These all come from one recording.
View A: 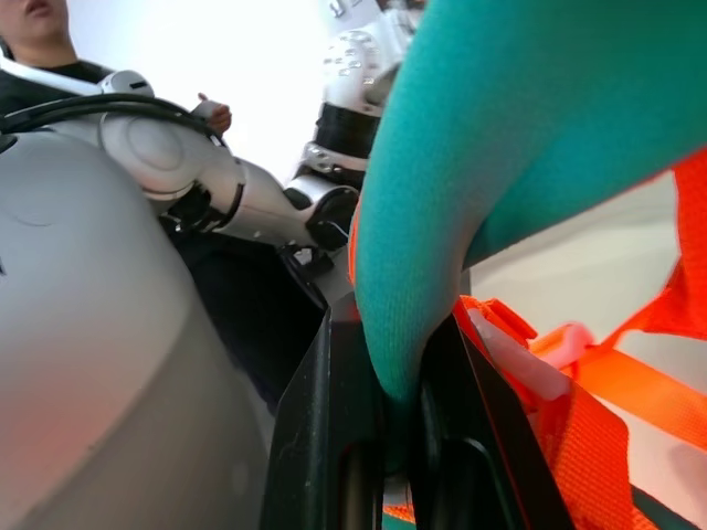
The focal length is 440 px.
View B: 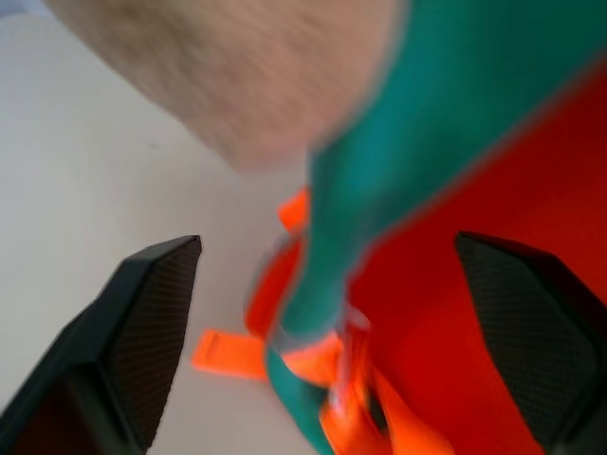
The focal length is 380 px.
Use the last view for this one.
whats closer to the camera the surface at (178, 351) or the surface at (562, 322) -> the surface at (562, 322)
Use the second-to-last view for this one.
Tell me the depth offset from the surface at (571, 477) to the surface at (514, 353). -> 0.9 inches
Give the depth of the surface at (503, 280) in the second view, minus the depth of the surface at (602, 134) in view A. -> 0.8 inches
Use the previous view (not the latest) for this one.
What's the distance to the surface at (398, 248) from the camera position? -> 2.3 inches
